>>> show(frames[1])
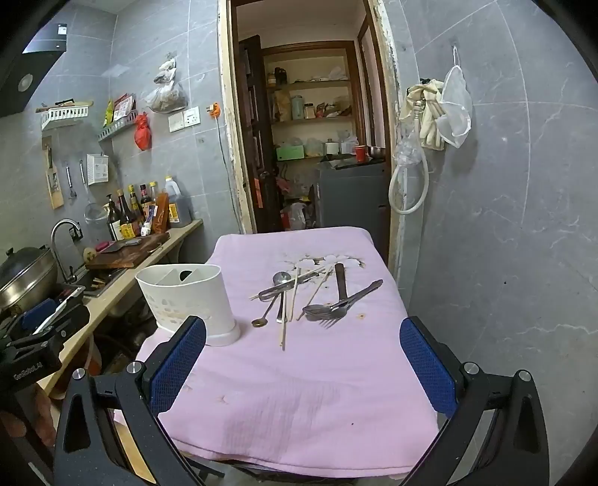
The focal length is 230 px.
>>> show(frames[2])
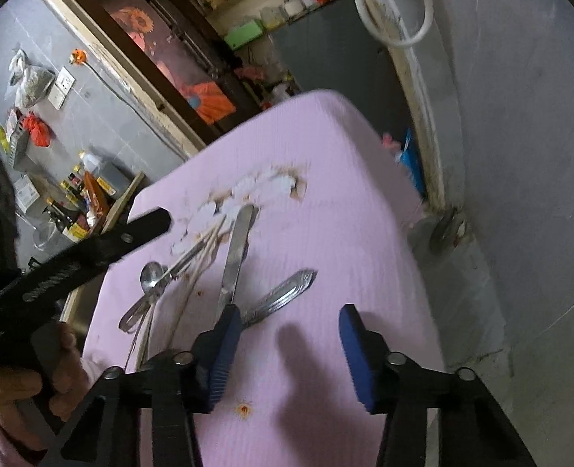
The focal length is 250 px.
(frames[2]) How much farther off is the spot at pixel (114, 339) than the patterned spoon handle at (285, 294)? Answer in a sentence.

The gap is 0.094 m.

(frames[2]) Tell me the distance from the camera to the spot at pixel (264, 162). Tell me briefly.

0.293 m, roughly.

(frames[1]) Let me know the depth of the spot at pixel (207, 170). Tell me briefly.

Estimated at 0.955 m.

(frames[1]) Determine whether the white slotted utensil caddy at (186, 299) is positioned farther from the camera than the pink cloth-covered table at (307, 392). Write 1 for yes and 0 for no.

1

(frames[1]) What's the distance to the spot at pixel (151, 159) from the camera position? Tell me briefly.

Roughly 0.925 m from the viewpoint.

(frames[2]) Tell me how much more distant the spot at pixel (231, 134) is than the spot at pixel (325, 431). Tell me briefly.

Just about 0.317 m.

